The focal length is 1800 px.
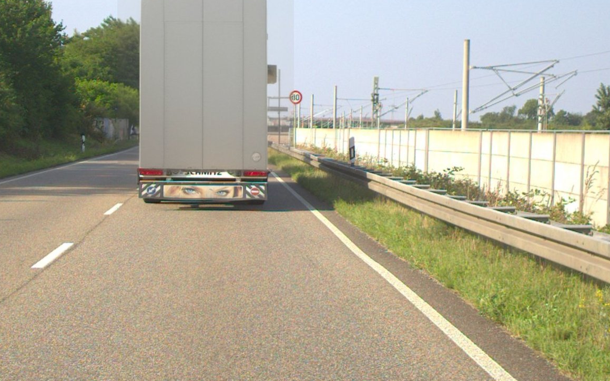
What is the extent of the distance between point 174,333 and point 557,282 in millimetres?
4074

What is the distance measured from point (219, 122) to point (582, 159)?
31.7 meters

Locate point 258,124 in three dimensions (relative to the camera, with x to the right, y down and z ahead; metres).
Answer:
(-0.81, -1.15, 31.80)

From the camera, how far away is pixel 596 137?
196 feet

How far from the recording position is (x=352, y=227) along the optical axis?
91.7 ft

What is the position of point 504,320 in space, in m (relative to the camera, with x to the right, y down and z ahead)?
(1.53, 0.99, 13.96)

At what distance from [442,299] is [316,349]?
398 centimetres

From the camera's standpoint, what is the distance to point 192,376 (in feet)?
36.9

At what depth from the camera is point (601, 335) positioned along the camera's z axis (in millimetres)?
12832

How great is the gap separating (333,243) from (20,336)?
1158cm

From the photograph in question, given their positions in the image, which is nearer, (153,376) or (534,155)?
(153,376)

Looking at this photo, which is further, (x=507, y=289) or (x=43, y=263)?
(x=43, y=263)

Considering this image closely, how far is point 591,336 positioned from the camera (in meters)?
12.9

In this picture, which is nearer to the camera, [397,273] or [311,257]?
[397,273]

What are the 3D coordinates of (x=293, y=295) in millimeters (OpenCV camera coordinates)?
(-105, 966, 16817)

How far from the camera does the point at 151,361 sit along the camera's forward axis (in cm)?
1198

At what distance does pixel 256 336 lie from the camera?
13.3 m

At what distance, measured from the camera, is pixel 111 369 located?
11613mm

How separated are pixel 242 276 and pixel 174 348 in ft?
20.3

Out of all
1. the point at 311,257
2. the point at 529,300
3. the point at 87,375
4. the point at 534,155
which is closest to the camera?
the point at 87,375

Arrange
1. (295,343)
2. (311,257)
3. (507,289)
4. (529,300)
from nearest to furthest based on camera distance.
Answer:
(295,343)
(529,300)
(507,289)
(311,257)

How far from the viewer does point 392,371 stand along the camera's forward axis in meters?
11.6

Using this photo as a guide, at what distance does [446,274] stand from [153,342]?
6267 mm
